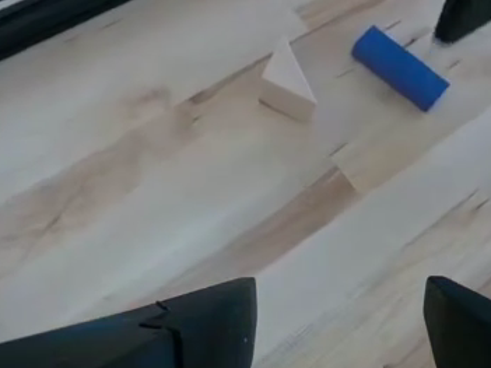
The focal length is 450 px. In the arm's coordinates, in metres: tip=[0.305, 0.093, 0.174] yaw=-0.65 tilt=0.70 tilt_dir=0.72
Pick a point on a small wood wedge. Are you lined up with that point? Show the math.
Small wood wedge: at (288, 84)
Spot straight below the gripper: (268, 348)
Gap right in the image ≈ 0.007 m
Gap up in the image ≈ 0.171 m
Image right, in the arm's axes = (cos(yaw), sin(yaw)) = (cos(-0.65), sin(-0.65)) = (0.796, -0.605)
Image up, in the arm's axes = (-sin(yaw), cos(yaw)) = (0.605, 0.796)
Move = gap right × image right + gap up × image up = 0.007 × (0.796, -0.605) + 0.171 × (0.605, 0.796) = (0.109, 0.132) m
Target = tip + move = (0.305, 0.093) + (0.109, 0.132) = (0.414, 0.225) m
Distance to move = √(0.109² + 0.132²) = 0.171 m
Lined up (within 0.02 m)? 0.171 ≥ 0.02, so no
